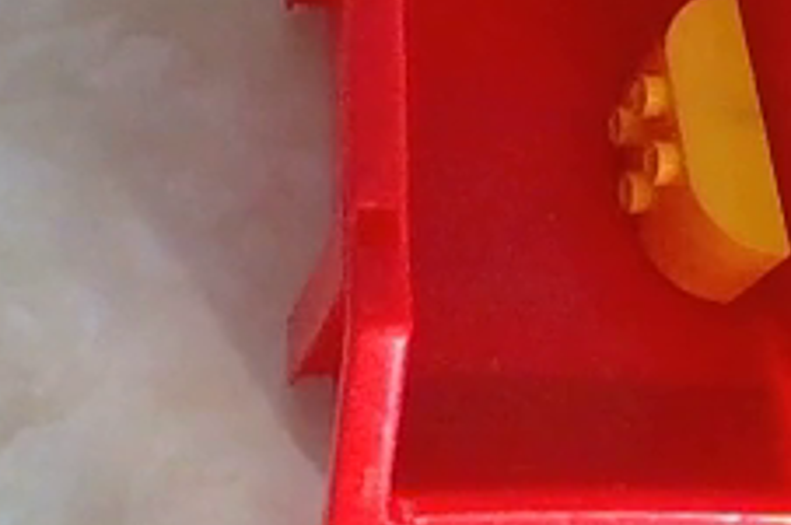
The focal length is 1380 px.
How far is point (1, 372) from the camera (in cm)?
28.2
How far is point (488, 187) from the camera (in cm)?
31.4
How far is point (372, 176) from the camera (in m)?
0.226
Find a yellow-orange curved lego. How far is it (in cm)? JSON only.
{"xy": [705, 148], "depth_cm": 29.1}
